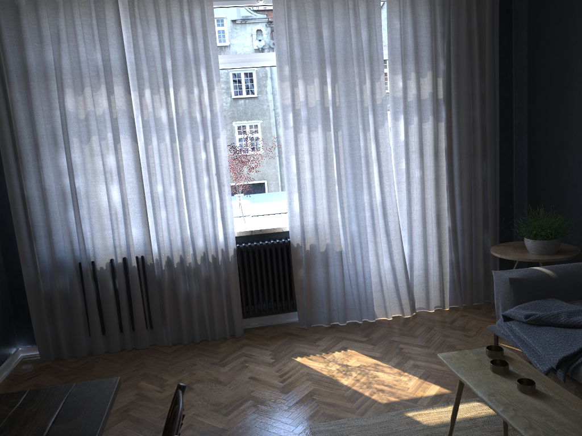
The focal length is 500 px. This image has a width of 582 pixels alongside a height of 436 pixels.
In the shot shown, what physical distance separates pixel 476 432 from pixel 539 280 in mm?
1097

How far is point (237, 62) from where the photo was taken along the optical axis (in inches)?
163

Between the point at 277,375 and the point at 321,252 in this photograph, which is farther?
the point at 321,252

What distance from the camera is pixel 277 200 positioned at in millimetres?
4376

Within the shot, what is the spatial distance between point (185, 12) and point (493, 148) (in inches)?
105

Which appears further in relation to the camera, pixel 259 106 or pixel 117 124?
pixel 259 106

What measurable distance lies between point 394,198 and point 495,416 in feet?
6.28

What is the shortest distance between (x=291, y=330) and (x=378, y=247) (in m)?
0.98

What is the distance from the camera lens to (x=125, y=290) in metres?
3.92

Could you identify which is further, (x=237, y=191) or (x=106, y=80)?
(x=237, y=191)

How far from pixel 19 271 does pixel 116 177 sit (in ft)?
3.54

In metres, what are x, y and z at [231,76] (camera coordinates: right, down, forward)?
(-0.49, -1.23, 4.16)

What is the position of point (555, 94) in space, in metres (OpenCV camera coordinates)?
(2.01, -1.00, 3.84)

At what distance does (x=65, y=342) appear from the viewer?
390 cm

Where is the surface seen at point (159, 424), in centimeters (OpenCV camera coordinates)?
(-75, 113, 286)

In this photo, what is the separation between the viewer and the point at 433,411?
109 inches

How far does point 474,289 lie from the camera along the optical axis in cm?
437

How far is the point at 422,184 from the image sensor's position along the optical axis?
163 inches

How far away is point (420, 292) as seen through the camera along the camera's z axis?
14.1 feet

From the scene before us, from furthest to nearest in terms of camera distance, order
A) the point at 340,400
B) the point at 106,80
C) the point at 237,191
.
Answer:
the point at 237,191 > the point at 106,80 > the point at 340,400

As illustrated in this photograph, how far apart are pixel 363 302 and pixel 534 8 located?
8.87 feet

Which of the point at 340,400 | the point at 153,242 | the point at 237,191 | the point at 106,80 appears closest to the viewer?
the point at 340,400

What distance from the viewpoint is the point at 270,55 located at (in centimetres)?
416
